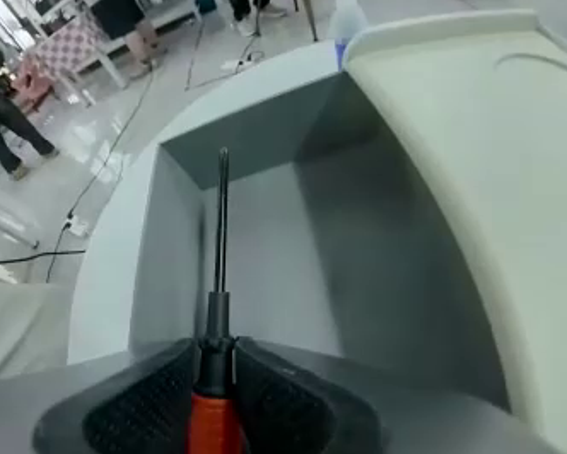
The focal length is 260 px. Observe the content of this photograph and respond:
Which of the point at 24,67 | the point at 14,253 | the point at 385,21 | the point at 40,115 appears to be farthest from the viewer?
the point at 40,115

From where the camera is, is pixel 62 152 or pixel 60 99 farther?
pixel 60 99

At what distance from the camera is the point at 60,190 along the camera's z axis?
1.29 metres

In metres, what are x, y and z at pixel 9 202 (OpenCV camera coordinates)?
(-2.304, -0.189, 1.424)

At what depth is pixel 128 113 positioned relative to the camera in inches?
60.35

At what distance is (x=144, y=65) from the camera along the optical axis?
1.77 m

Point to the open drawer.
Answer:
(390, 251)

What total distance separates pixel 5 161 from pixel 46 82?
4.766 feet

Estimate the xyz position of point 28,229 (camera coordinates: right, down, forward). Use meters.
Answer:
(-1.649, 0.040, 1.177)

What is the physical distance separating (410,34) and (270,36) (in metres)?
1.98

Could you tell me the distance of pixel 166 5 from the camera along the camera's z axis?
7.263ft

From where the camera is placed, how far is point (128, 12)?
1293 mm

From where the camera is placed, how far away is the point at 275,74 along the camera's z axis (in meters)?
0.22

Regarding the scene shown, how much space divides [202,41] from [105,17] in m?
0.85

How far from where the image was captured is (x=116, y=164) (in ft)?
4.15

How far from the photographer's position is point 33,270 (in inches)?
39.19

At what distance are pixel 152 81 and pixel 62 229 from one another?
53.87 inches

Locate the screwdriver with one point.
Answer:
(214,429)

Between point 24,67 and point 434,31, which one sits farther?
point 24,67
